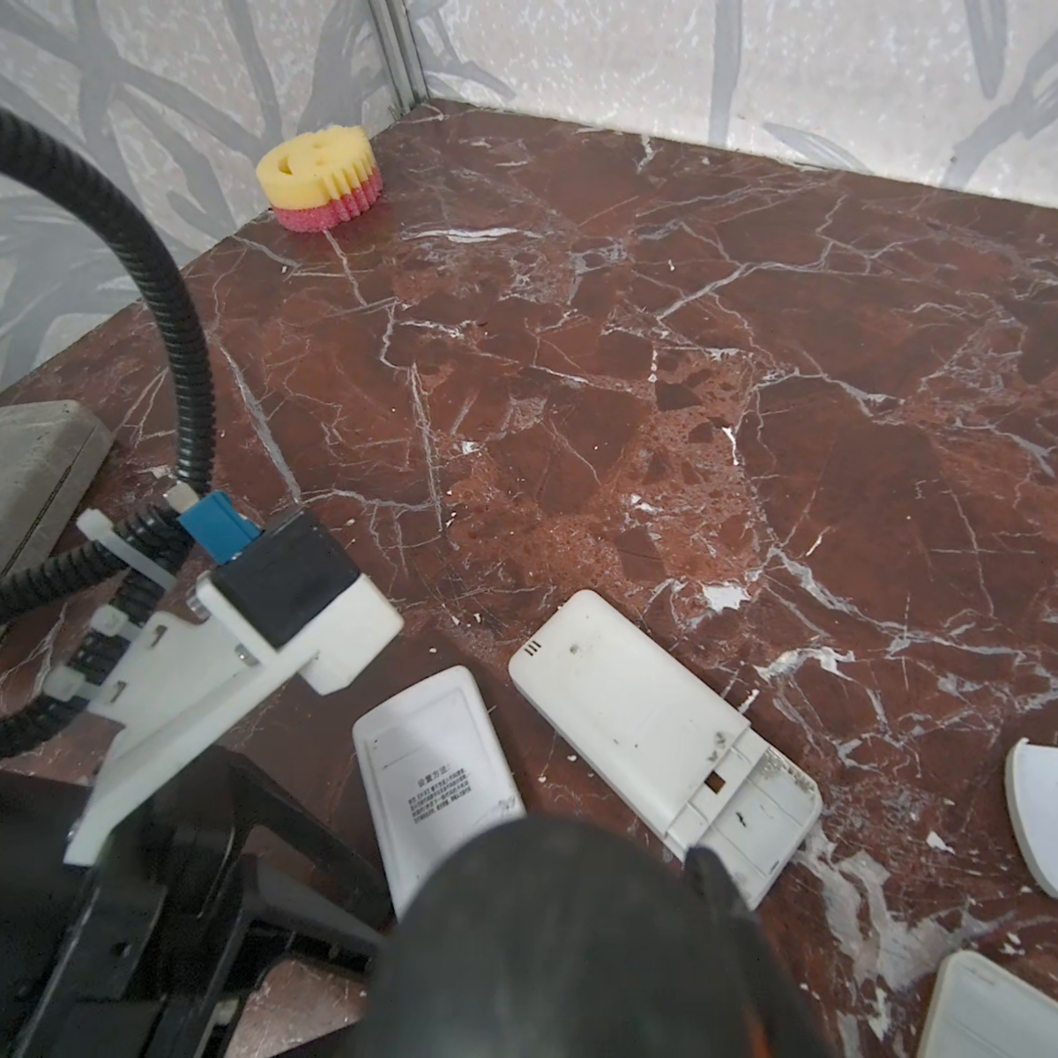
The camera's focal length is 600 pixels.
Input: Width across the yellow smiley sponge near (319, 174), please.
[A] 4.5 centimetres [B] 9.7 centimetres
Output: B
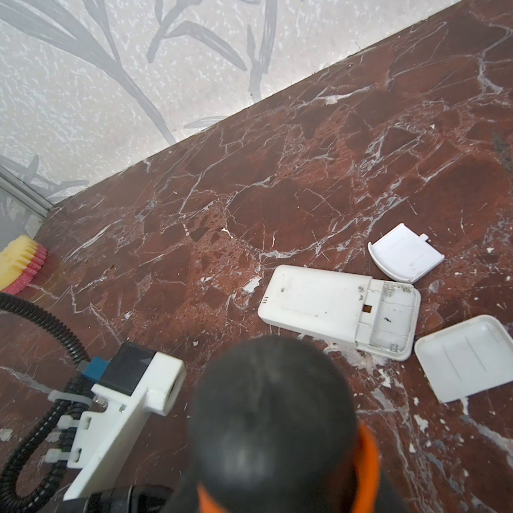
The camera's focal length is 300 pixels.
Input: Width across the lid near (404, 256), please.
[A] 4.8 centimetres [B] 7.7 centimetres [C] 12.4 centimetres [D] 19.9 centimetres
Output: A
